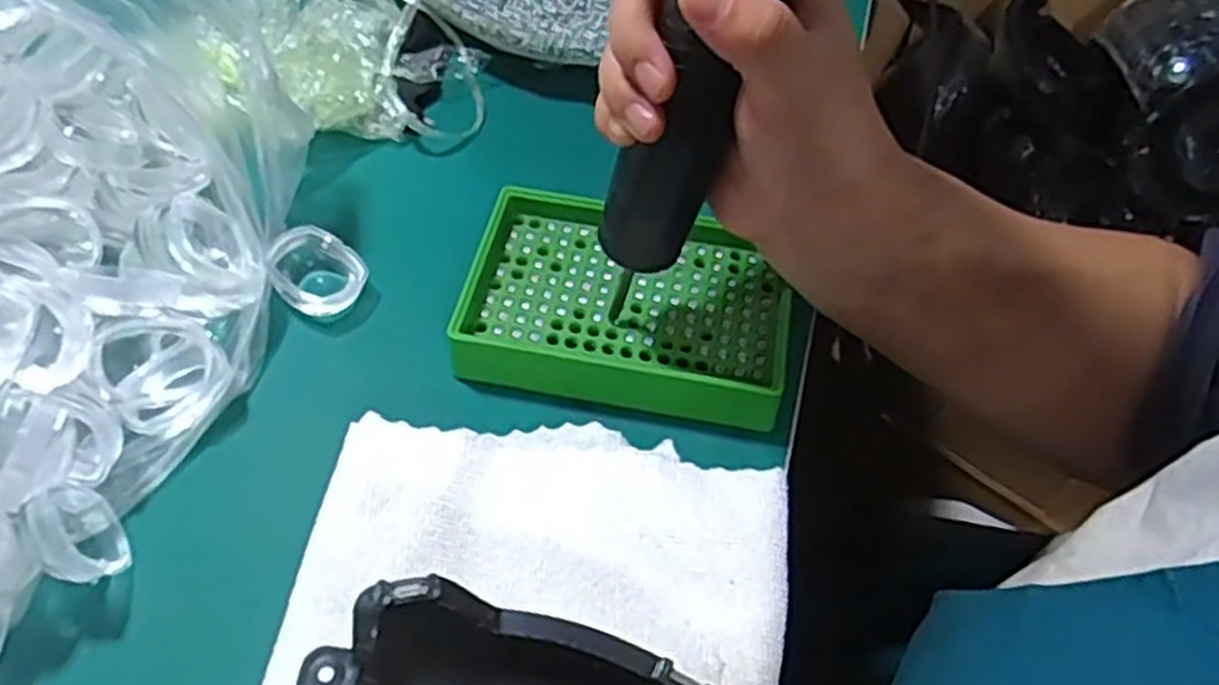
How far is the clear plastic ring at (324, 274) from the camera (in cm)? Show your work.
Edge pixels: (274, 241), (355, 304)
True size ≈ 4.6 cm
Size in the image = √((355 - 274)² + (304 - 241)²) = 103 px
Focal length ≈ 880 px
Distance from the camera = focal length · true size / size in the image = 880 · 4.6 / 103 = 39.3 cm
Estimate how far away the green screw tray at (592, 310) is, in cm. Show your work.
Edge pixels: (461, 289), (790, 343)
True size ≈ 14.6 cm
Size in the image = √((790 - 461)² + (343 - 289)²) = 333 px
Distance from the camera = focal length · true size / size in the image = 880 · 14.6 / 333 = 38.6 cm
